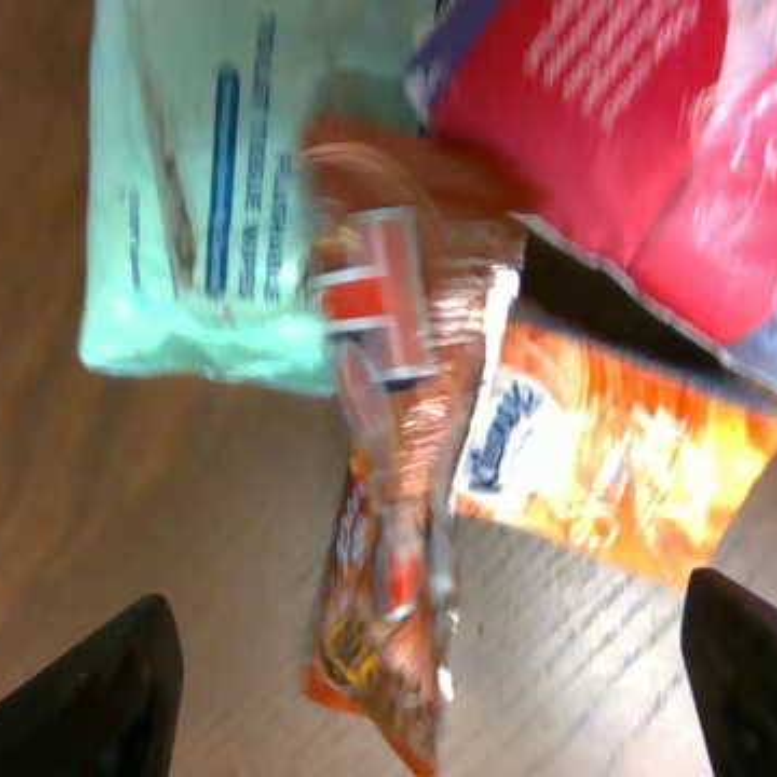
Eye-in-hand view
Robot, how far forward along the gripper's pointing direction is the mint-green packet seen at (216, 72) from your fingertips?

roughly 9.4 cm

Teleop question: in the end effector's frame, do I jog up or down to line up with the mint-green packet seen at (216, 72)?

up

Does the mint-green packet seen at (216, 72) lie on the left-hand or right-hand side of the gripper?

left

